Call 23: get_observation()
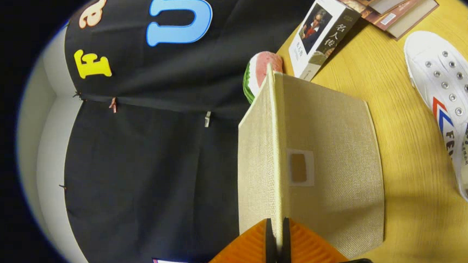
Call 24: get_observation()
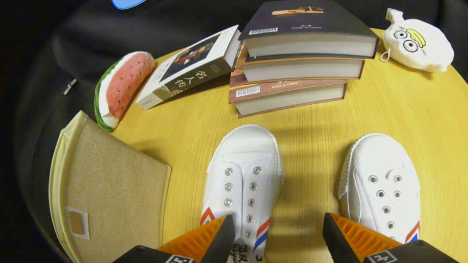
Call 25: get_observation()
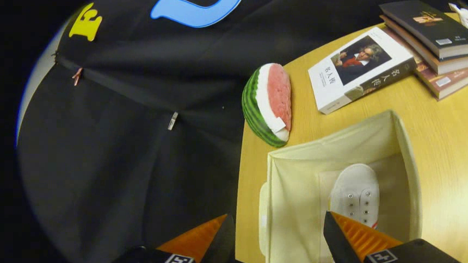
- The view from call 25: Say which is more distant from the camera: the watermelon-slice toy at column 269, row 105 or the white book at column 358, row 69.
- the watermelon-slice toy
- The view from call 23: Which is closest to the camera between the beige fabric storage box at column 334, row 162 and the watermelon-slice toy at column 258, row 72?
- the beige fabric storage box
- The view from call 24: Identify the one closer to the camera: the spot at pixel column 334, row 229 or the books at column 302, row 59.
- the spot at pixel column 334, row 229
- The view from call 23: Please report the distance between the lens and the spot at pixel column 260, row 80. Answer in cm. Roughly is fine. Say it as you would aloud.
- fifty-four centimetres
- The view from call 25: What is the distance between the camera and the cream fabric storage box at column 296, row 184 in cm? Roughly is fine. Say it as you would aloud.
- twenty-eight centimetres
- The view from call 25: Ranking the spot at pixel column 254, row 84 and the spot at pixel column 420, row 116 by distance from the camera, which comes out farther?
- the spot at pixel column 254, row 84
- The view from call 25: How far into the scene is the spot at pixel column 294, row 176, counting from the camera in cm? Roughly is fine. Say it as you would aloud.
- twenty-nine centimetres
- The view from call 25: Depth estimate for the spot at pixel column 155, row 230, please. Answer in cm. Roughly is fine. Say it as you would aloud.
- seventy centimetres
